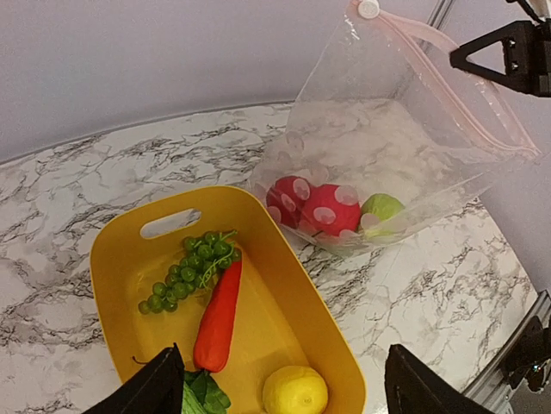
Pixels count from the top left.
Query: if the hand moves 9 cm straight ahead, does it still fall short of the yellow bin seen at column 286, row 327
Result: yes
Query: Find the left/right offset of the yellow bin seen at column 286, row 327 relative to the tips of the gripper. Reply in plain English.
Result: Seen from the wrist camera, the yellow bin seen at column 286, row 327 is offset from the fingertips by 0.6 cm to the right.
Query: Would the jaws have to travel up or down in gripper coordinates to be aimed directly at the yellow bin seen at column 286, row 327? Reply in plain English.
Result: To aim directly at the yellow bin seen at column 286, row 327, the end effector must shift, in its own frame, down.
